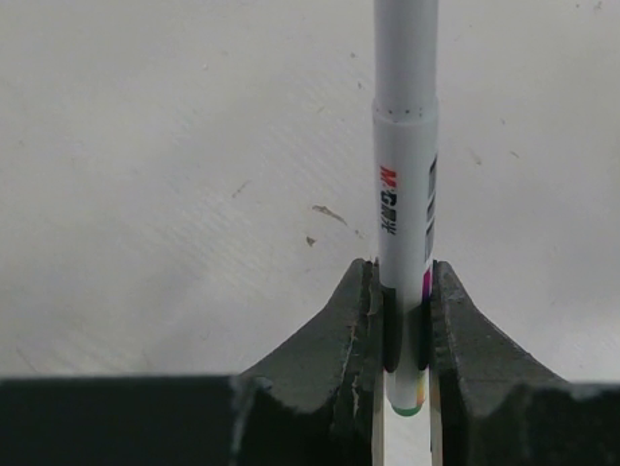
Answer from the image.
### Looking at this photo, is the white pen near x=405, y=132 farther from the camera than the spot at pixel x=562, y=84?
no

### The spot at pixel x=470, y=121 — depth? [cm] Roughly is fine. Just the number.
31

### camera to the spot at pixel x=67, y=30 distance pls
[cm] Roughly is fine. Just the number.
24

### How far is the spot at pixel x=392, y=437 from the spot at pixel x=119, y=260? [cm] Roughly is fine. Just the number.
13

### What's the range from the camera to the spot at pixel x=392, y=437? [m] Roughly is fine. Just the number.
0.25

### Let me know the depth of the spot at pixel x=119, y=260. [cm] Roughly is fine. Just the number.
22

